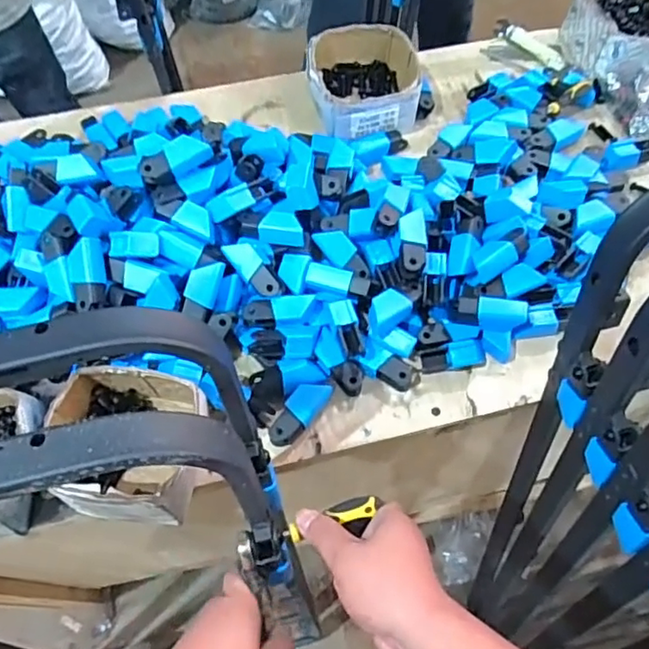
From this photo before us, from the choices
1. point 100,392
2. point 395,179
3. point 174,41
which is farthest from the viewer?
point 174,41

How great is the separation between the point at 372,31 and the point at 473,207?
35.9 centimetres

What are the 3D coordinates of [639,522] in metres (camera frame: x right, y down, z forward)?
(0.276, 0.173, 0.513)

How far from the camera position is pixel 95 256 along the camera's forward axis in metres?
0.674

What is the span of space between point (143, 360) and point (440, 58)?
73.2 centimetres

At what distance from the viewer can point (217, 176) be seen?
0.758 metres

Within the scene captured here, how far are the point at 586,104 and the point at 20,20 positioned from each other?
110.6 centimetres

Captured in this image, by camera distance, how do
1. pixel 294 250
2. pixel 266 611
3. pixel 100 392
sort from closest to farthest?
pixel 266 611 → pixel 100 392 → pixel 294 250

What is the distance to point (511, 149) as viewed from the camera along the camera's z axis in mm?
831

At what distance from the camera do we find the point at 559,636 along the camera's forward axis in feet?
2.596

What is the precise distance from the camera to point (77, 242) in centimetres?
67.4

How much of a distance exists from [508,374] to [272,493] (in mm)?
331

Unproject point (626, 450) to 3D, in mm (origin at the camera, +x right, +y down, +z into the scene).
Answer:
(271, 113, 527)

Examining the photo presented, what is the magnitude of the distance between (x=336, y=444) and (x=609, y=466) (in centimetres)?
27.5

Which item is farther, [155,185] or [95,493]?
[155,185]

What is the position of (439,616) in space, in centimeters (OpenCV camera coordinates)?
(7.3, 18.6, 37.4)

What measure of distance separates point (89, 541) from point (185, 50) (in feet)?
6.525

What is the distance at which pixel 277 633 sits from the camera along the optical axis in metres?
0.462

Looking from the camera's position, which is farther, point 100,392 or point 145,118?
point 145,118

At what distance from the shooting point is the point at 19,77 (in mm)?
1220

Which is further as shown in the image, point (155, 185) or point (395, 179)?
point (395, 179)

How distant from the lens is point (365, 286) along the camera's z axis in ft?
2.248

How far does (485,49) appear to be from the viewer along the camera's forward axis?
1.024m
